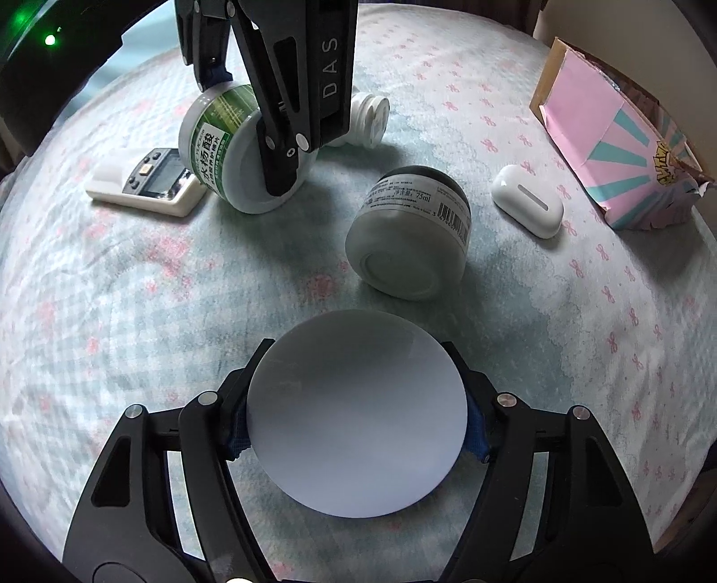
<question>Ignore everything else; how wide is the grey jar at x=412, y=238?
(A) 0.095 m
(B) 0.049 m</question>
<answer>B</answer>
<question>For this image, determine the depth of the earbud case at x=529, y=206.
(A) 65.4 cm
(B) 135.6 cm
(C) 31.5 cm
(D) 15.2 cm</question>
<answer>D</answer>
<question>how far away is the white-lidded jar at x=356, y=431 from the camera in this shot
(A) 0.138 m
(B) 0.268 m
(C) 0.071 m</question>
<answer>C</answer>
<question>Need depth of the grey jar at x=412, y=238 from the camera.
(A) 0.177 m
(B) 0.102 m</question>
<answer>B</answer>
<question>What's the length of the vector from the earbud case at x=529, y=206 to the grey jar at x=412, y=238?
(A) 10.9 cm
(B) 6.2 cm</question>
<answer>A</answer>
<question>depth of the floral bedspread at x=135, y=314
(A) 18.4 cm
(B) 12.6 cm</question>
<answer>B</answer>
